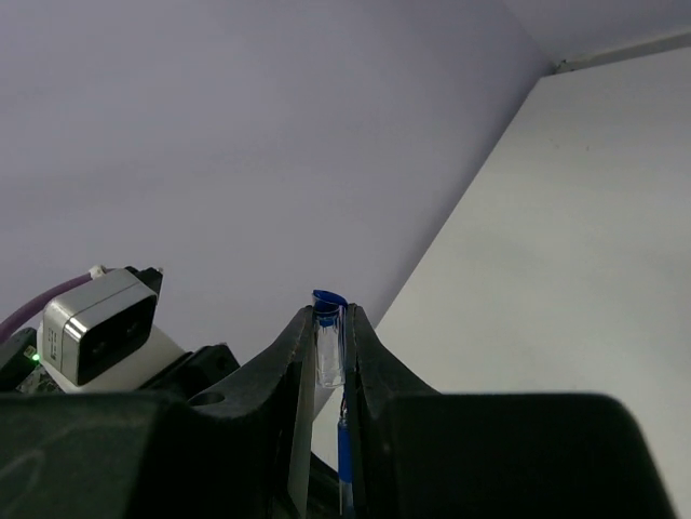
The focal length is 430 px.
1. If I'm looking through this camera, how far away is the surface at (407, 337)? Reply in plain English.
About 60.9 cm.
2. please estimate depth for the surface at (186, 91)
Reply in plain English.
55.0 cm from the camera.
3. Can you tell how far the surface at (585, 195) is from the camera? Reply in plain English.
Roughly 47.9 cm from the viewpoint.
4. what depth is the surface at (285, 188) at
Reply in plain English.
The camera is 61.5 cm from the surface at (285, 188).
